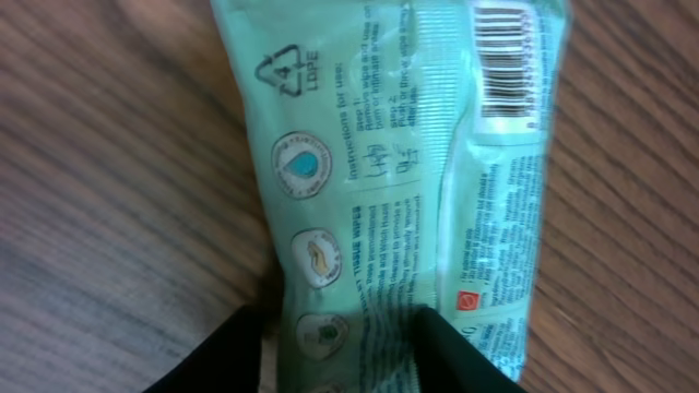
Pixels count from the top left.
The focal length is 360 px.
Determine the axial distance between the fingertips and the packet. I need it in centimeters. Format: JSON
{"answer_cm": 0.6}
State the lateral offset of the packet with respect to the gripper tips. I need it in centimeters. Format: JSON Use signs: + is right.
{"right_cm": 1.1}
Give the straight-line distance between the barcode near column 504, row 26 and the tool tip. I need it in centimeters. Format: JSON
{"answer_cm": 8.3}
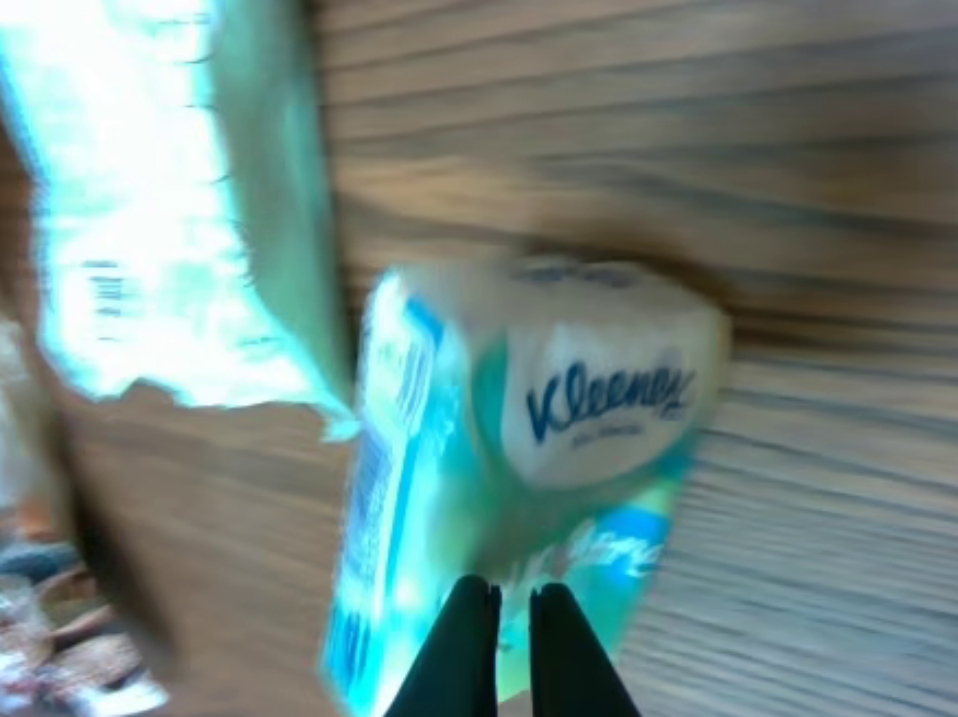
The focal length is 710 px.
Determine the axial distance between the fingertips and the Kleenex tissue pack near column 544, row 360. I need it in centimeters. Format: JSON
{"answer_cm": 1.1}
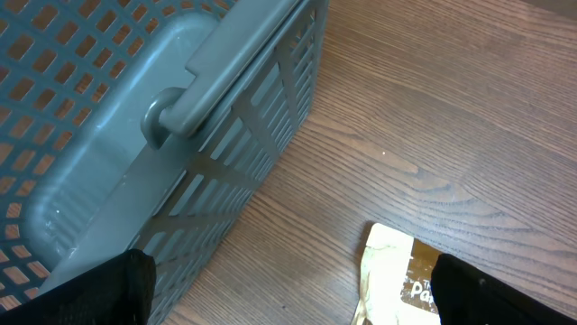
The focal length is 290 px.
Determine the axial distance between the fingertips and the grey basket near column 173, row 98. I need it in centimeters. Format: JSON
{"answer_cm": 1.6}
